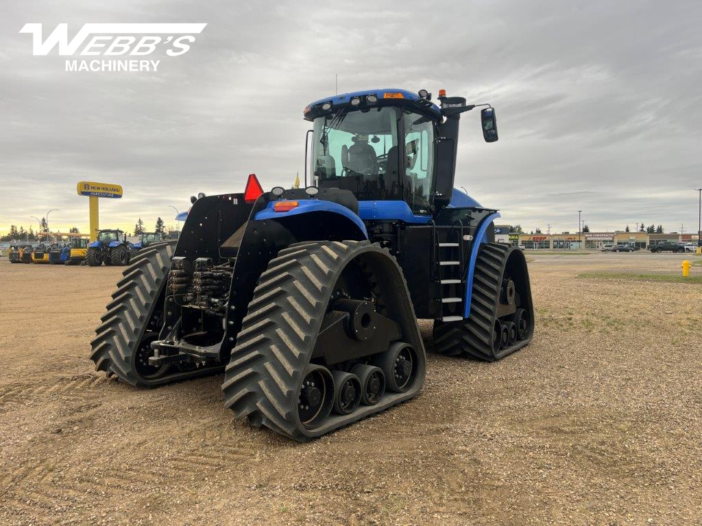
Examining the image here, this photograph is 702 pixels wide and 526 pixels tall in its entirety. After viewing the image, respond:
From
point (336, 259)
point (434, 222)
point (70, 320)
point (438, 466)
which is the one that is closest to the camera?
point (438, 466)

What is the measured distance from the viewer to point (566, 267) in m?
29.4

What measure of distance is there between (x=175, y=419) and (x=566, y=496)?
2983 millimetres

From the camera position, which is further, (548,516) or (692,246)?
(692,246)

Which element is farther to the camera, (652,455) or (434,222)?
(434,222)

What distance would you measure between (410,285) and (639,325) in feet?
18.4

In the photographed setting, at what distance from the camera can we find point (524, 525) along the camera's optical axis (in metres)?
2.71

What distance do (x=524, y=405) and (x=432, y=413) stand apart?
942 millimetres

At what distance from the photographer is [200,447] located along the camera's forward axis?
358 cm

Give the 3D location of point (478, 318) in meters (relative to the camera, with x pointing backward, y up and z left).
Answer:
(-6.35, -0.70, -1.63)

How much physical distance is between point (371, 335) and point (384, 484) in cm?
147

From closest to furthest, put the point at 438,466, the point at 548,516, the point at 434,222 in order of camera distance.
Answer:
the point at 548,516 < the point at 438,466 < the point at 434,222

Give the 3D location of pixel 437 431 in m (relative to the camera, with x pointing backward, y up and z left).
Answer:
(-3.96, -1.35, -0.69)

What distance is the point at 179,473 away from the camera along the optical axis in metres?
3.20

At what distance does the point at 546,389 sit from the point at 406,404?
64.5 inches

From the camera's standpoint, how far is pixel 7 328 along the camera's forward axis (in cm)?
867

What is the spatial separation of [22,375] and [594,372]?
6485 mm

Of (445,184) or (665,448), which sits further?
(445,184)

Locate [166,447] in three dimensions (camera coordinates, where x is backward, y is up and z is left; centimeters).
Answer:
(-358, -133, 133)

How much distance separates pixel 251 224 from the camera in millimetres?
4125

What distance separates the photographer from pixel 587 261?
125ft

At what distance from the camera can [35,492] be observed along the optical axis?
295cm

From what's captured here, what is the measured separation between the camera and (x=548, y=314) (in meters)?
10.6
